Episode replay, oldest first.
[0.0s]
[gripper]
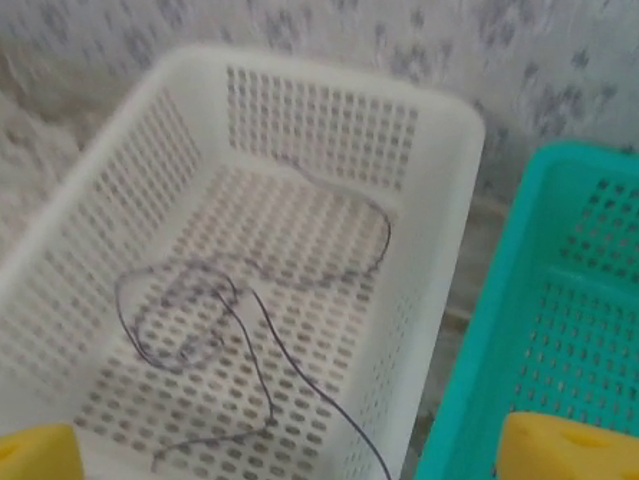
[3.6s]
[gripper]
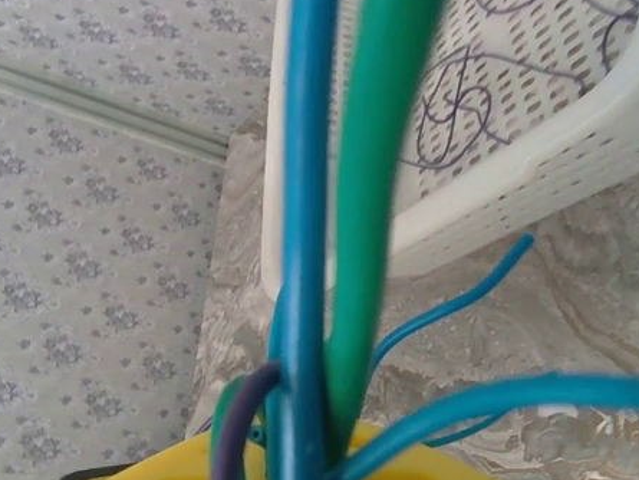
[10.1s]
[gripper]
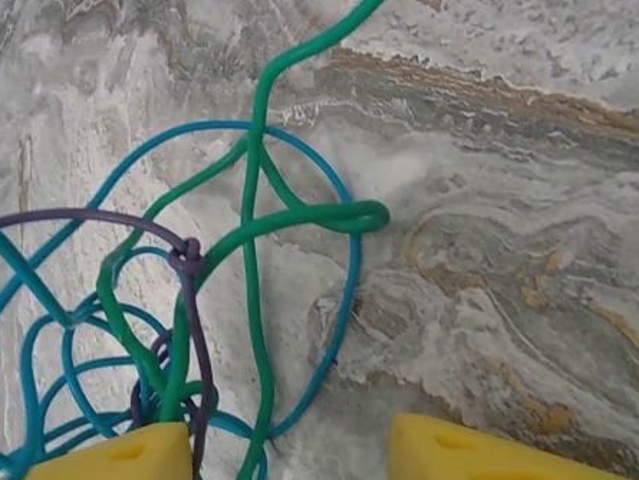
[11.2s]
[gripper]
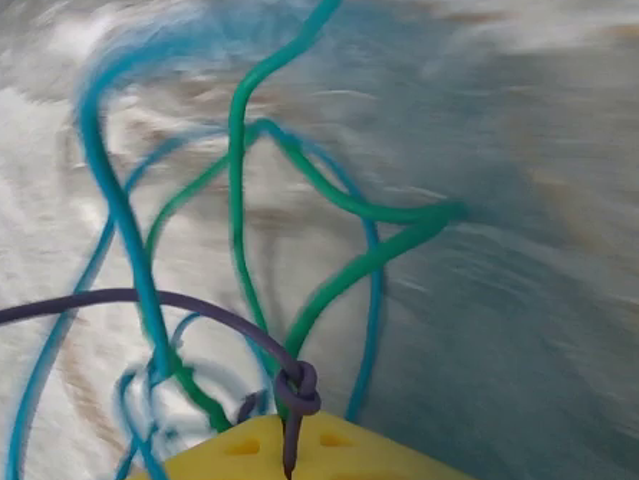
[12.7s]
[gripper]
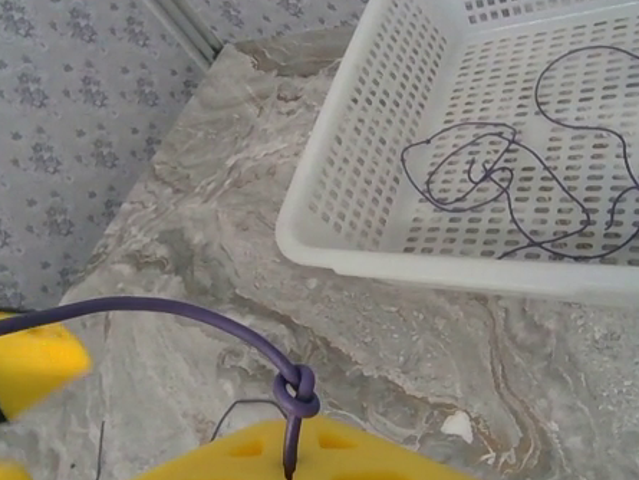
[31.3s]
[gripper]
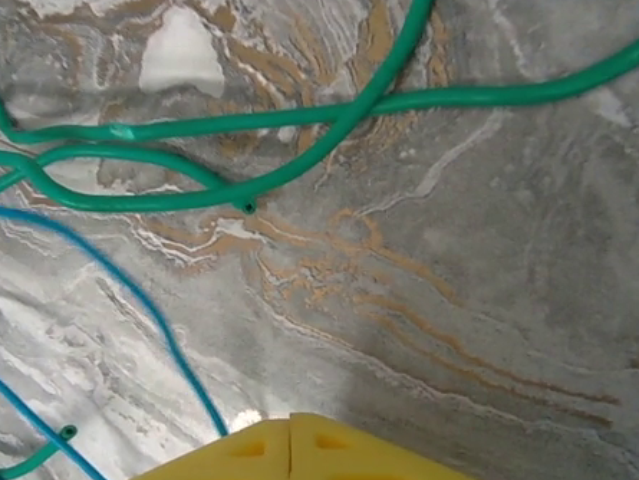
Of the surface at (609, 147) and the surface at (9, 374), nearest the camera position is the surface at (609, 147).
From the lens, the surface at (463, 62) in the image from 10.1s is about 11.1 centimetres away.
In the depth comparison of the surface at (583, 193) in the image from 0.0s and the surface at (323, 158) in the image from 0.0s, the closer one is the surface at (583, 193) in the image from 0.0s.
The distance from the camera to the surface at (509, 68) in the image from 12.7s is 50.9 centimetres.
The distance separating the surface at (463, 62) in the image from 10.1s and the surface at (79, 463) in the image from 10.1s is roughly 9.6 centimetres.
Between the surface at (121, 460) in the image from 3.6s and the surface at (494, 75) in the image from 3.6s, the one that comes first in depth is the surface at (494, 75) in the image from 3.6s.
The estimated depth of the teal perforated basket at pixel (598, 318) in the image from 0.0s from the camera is 43.6 centimetres.
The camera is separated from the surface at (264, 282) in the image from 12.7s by 52.7 centimetres.
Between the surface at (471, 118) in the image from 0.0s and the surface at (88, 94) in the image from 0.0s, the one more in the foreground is the surface at (471, 118) in the image from 0.0s.
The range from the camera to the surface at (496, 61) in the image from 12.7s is 52.3 centimetres.
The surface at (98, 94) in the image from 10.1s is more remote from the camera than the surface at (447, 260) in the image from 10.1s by 10.4 centimetres.
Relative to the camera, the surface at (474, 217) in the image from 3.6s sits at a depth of 27.5 centimetres.
